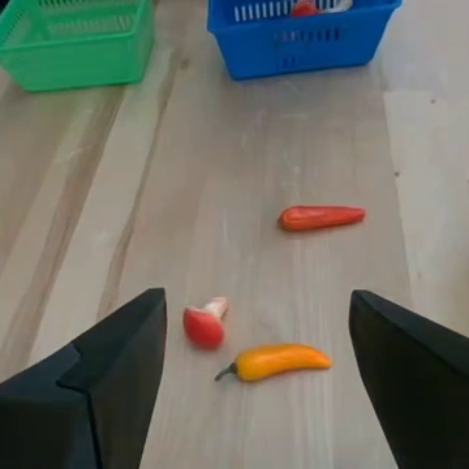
How much approach distance remains between the fingertips and the orange pepper near 278,361? Answer: 9.5 centimeters
how far left right up down to get on the orange pepper near 278,361 Answer: right by 2.1 centimeters; down by 8.8 centimeters
How far apart are the fingertips and the red carrot near 319,218? Answer: 18.2 centimeters
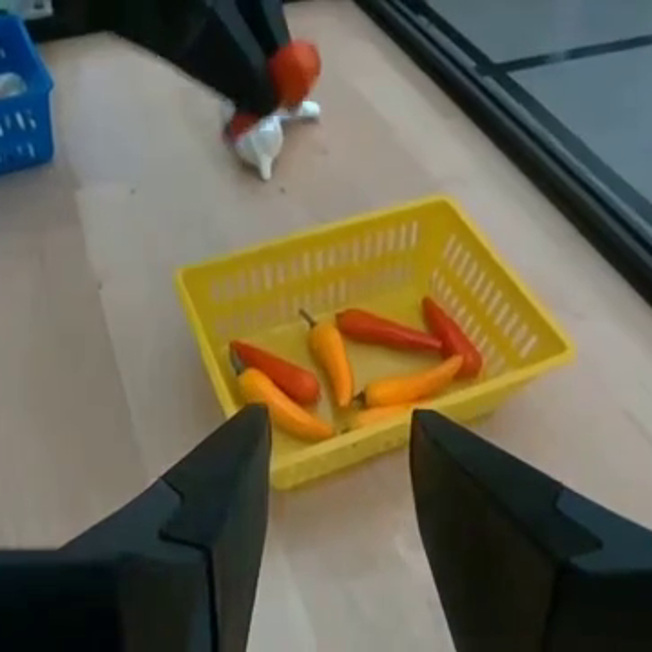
How much approach distance remains between the fingertips and the whitish bulb near 265,140? Answer: 31.8 centimeters
how far left right up down to get on the whitish bulb near 265,140 Answer: left by 2.8 centimeters; up by 3.6 centimeters
